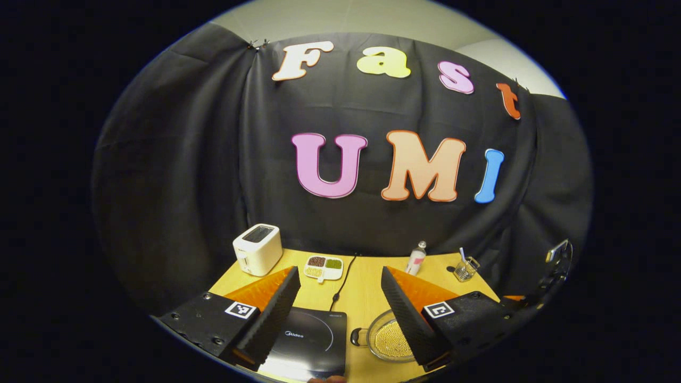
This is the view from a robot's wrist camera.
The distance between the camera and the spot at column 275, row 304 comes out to 0.079 m.
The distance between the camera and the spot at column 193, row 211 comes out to 0.396 m.
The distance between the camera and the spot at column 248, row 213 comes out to 0.698 m.
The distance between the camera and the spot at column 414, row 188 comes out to 0.591 m.
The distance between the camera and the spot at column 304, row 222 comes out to 0.680 m.
